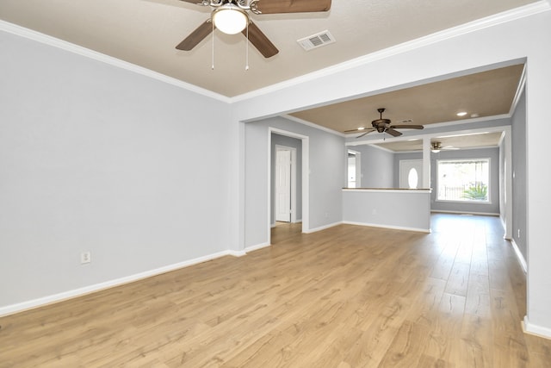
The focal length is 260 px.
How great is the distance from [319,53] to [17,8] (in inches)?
102

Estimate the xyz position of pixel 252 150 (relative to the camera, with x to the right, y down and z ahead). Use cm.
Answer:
(-38, -56, 440)

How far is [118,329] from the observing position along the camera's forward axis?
205cm

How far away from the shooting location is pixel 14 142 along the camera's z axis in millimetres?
2312

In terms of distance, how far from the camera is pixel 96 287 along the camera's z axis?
276 cm

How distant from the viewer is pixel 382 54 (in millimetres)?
2686

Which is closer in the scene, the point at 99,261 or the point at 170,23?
the point at 170,23

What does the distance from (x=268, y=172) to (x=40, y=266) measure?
322cm

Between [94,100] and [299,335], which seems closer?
[299,335]

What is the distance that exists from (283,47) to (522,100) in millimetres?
3567

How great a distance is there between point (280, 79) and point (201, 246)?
257 cm

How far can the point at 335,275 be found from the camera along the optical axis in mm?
3240

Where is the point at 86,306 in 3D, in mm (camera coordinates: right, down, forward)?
(-1751, 1133, 2426)

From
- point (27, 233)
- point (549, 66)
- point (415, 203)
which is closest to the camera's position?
point (549, 66)

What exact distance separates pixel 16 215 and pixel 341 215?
6336 millimetres

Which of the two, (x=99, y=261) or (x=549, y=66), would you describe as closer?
(x=549, y=66)

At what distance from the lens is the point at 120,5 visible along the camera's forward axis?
2.02m

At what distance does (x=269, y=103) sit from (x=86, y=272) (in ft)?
9.61

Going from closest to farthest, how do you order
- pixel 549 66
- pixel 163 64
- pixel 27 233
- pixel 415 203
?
pixel 549 66, pixel 27 233, pixel 163 64, pixel 415 203

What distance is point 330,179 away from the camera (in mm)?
6660

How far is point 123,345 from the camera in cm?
185

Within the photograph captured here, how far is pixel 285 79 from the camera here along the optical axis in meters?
3.43

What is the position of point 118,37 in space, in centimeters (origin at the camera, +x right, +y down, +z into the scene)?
(-148, -138, 246)
